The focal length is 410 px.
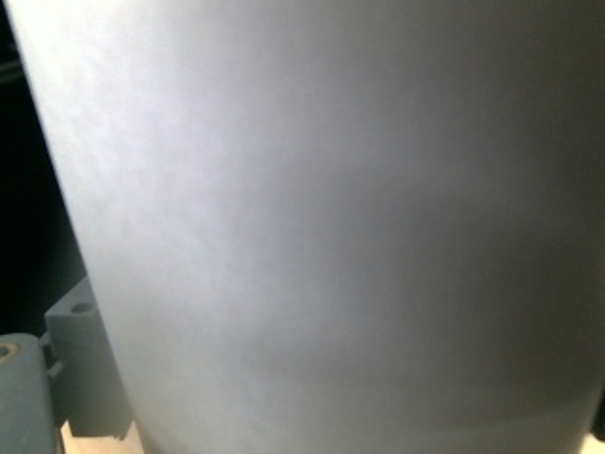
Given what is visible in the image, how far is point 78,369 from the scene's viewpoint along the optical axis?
0.07 meters

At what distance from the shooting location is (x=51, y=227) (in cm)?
120.3

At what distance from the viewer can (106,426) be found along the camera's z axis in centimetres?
7.4

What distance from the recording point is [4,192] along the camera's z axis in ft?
3.62

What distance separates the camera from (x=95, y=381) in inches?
2.76

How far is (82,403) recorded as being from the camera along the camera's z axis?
7.1 centimetres

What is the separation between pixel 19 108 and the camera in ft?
3.61
